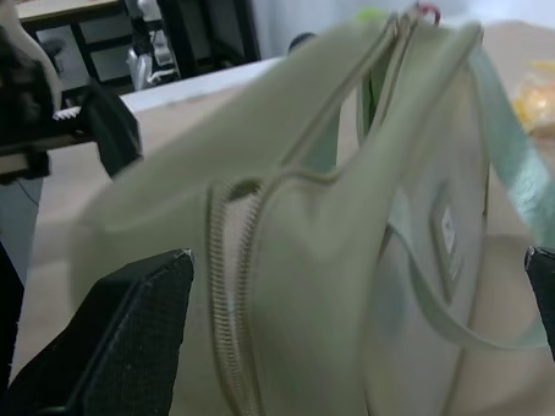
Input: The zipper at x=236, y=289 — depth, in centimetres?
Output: It's roughly 11.5 cm from the lens.
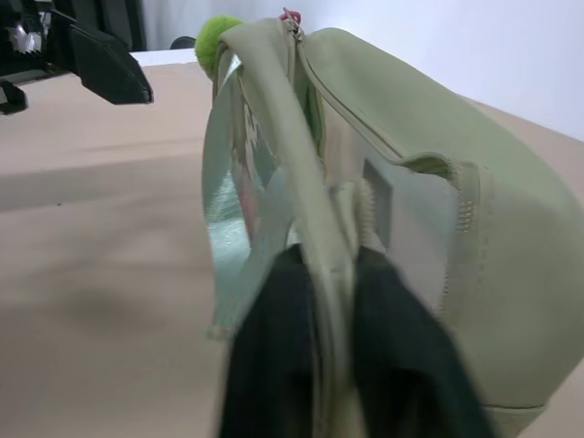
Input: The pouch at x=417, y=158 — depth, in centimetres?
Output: It's roughly 11.3 cm from the lens.
